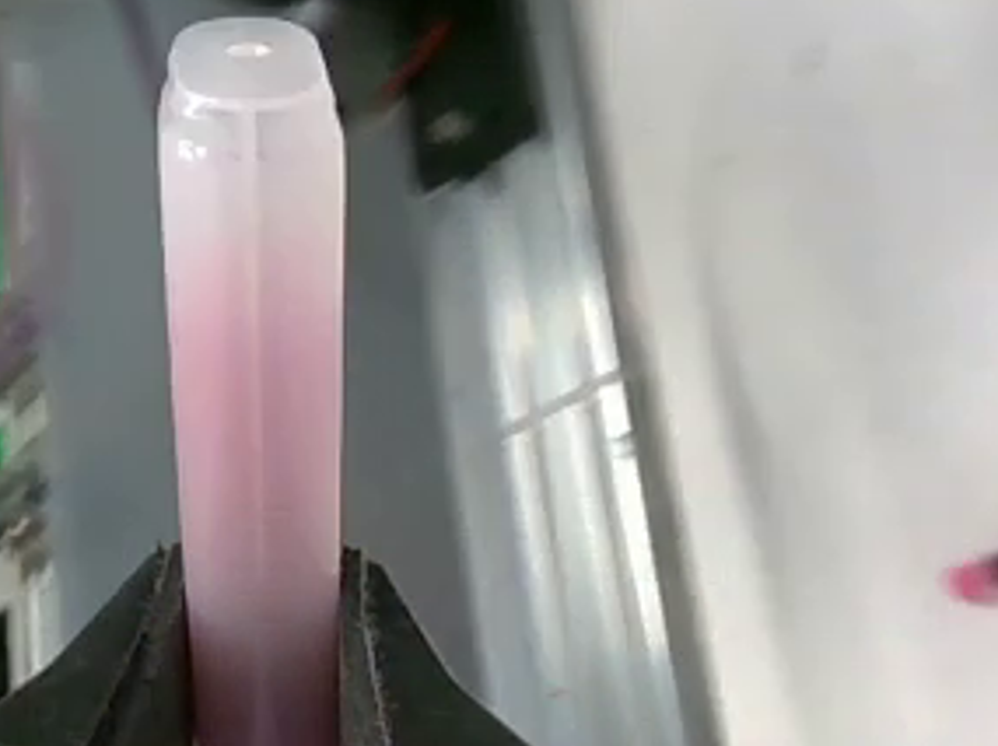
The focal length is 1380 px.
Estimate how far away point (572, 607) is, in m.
0.47
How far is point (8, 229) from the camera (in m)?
1.01
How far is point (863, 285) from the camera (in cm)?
39.0
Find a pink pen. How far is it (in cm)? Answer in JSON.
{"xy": [246, 110], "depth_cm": 10.5}
